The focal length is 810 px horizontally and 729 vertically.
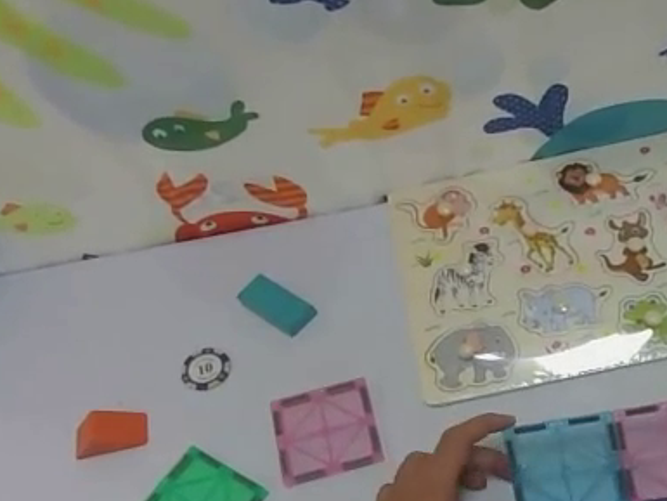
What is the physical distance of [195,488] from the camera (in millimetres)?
607

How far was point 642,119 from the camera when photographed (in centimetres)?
65.8

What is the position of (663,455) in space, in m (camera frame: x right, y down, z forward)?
(0.218, 0.150, 0.498)

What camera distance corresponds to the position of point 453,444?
50.1 centimetres

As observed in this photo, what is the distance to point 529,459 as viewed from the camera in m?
0.520

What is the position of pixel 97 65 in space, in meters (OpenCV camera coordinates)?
(-0.143, -0.125, 0.586)

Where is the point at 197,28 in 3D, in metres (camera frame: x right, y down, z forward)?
(-0.078, -0.147, 0.558)

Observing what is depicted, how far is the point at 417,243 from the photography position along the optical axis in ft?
2.210

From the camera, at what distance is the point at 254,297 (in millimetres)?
687

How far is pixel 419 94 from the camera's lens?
0.612 metres

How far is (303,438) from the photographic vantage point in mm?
605

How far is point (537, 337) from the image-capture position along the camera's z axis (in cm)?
59.2
